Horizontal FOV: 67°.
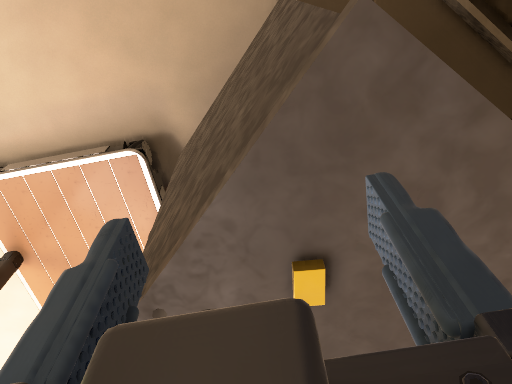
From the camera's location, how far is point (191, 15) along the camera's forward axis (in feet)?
3.58

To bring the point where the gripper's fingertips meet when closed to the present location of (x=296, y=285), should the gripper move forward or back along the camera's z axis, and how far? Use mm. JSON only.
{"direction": "forward", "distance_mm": 278}

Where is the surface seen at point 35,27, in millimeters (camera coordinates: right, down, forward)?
(-630, -470, 1095)

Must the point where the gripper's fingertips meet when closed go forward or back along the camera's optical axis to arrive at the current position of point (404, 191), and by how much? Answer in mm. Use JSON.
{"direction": "back", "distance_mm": 25}

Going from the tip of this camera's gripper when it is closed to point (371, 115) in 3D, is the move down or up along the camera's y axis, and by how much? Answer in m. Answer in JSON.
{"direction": "up", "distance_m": 0.086}

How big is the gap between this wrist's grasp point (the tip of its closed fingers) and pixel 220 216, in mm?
256

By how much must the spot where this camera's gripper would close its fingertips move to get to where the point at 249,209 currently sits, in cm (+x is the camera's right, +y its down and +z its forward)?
(-0.5, 0.5, 25.0)

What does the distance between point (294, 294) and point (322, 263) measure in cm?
4.9

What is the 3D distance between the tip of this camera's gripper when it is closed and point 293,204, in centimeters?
25.2

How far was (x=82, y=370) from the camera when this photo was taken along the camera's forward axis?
104 millimetres

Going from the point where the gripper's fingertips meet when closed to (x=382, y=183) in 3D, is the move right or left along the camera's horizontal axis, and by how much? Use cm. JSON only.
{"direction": "right", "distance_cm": 4.8}

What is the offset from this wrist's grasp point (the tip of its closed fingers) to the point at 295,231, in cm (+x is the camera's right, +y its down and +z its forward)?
(4.6, 3.0, 26.5)

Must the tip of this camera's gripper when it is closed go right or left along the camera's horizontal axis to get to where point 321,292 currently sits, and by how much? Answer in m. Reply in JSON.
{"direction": "right", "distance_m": 0.078}

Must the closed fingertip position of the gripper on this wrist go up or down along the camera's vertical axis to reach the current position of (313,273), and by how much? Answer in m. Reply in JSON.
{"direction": "down", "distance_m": 0.077}

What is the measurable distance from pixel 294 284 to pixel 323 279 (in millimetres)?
33

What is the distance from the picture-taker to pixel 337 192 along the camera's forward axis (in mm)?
401

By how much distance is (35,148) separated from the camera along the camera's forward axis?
1.27m

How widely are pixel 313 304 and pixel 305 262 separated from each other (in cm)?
5.4

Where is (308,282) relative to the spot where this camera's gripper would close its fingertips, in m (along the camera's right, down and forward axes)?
(0.062, 0.089, 0.277)

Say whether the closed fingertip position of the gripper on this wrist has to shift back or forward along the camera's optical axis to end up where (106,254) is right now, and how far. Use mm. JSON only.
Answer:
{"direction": "back", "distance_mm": 25}
